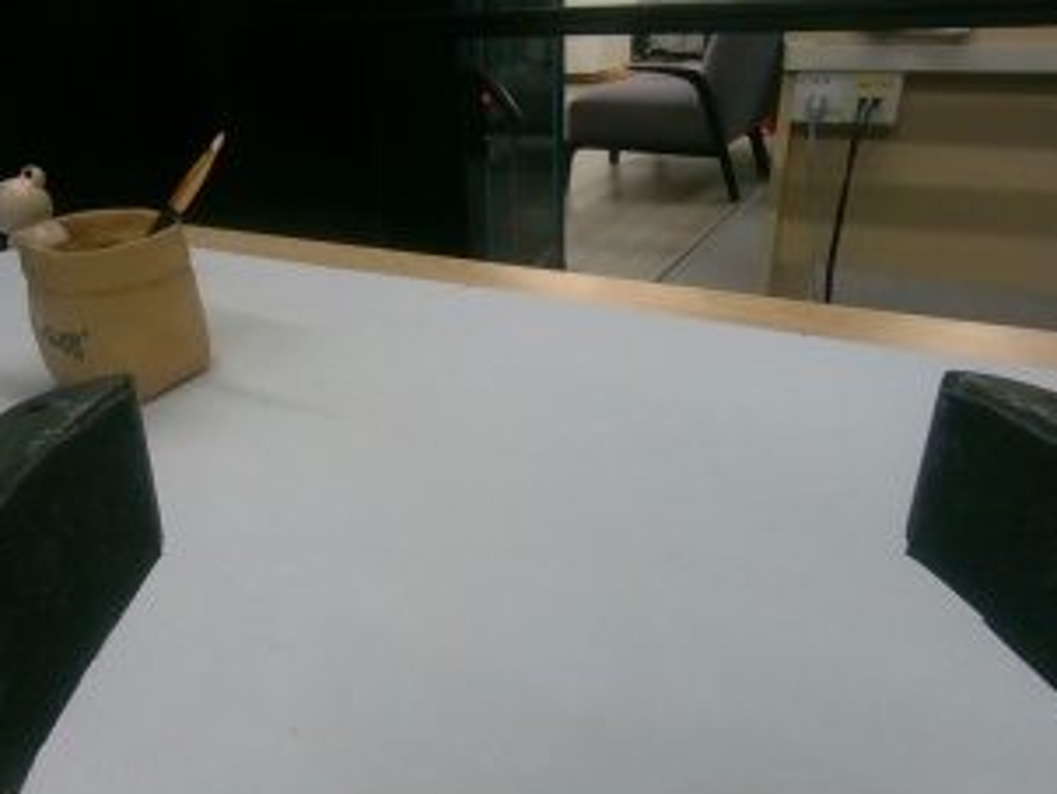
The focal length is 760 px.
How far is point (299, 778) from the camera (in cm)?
18.9
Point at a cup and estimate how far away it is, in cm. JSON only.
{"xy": [110, 285], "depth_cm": 33.9}
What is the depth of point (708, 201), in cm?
331.4
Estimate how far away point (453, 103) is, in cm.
146.7
